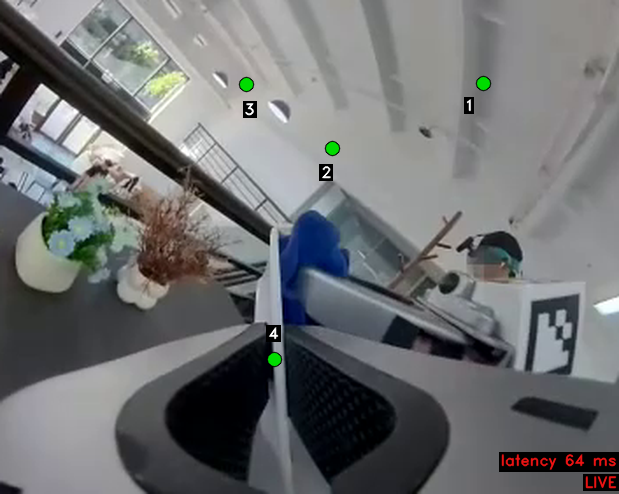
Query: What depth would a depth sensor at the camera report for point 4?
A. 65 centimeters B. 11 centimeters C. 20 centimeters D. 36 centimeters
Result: B.
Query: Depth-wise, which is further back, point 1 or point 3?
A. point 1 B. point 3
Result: B.
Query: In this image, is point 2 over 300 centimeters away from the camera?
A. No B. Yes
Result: B.
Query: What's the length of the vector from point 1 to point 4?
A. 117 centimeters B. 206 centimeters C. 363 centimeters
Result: C.
